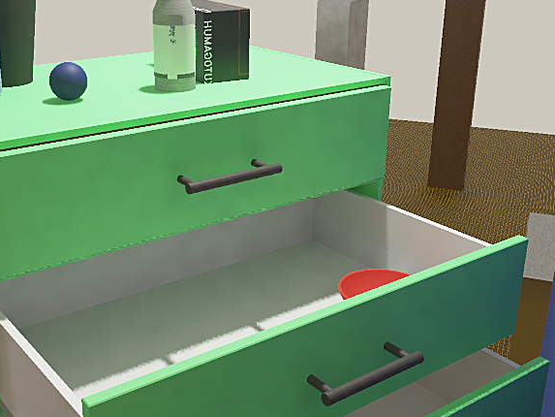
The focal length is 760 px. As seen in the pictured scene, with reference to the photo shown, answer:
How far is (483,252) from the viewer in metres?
0.777

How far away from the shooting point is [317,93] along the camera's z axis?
2.819ft

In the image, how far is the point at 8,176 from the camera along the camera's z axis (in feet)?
2.104

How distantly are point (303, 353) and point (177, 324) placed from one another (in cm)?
24.1

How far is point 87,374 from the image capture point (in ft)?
2.445

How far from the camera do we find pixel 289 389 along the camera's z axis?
25.38 inches

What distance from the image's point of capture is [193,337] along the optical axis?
0.818m

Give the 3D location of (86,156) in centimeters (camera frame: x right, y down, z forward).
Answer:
(-17.3, -4.7, 68.4)

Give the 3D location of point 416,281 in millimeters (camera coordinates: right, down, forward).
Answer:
(127, 67, 714)

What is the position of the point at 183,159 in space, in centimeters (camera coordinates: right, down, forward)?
(-9.3, -4.9, 75.4)

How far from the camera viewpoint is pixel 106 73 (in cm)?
92.2

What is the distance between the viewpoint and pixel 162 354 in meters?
0.785

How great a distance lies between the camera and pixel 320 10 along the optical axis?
8.251 feet
